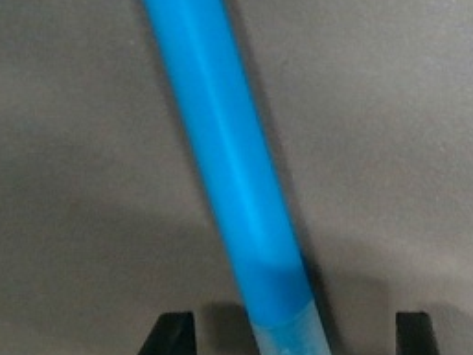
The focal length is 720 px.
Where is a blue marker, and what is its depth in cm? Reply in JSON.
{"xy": [218, 151], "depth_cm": 14.5}
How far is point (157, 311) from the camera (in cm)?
16.6
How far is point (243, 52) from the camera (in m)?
0.157
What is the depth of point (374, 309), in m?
0.165
